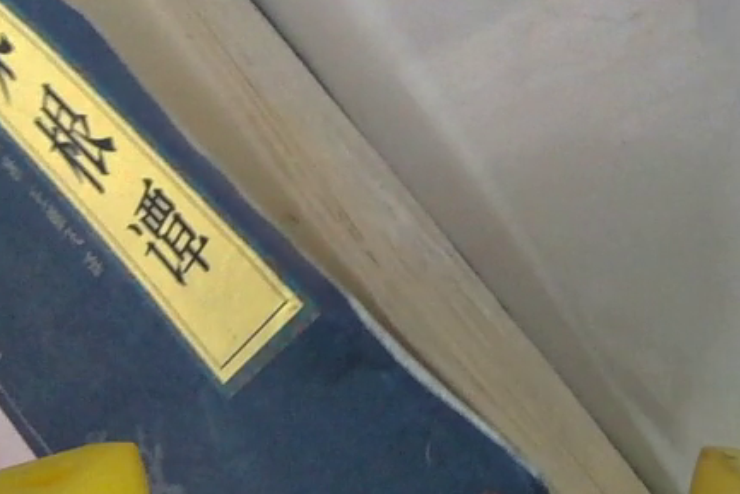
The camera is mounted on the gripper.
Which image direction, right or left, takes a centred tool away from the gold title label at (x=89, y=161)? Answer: right
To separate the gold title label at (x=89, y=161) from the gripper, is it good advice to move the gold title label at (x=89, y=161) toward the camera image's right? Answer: no
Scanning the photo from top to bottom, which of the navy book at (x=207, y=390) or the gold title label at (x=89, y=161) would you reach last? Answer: the navy book
